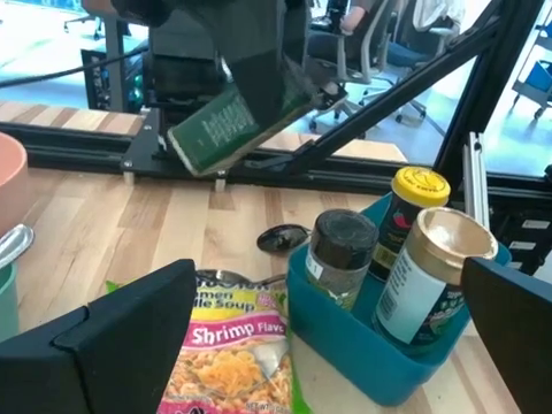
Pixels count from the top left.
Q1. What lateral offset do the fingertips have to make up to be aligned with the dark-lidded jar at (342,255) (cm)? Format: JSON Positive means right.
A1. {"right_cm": 1.6}

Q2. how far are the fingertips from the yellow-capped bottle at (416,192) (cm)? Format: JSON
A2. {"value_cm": 22.5}

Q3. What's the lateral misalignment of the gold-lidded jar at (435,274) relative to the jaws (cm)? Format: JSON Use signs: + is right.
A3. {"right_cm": 8.1}

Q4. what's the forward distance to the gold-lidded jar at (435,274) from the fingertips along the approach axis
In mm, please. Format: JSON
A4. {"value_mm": 127}

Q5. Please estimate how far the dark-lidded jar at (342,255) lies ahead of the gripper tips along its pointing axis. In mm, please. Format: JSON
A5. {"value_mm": 124}

